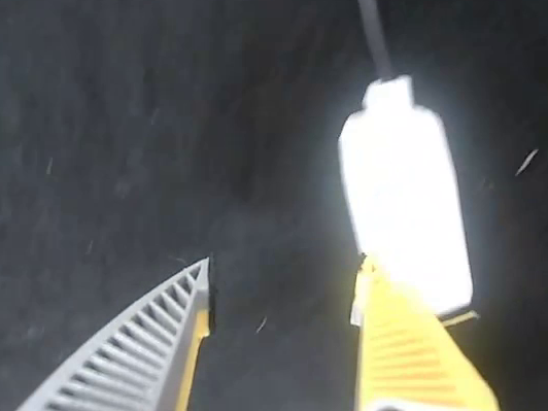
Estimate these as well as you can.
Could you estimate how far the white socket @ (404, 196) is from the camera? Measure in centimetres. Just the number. 12.5
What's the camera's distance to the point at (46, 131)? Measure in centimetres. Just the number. 12.9
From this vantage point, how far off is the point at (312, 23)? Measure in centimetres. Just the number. 12.1
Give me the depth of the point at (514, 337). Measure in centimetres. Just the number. 16.4
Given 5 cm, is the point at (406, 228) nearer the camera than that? No
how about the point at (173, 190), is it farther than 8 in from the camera No
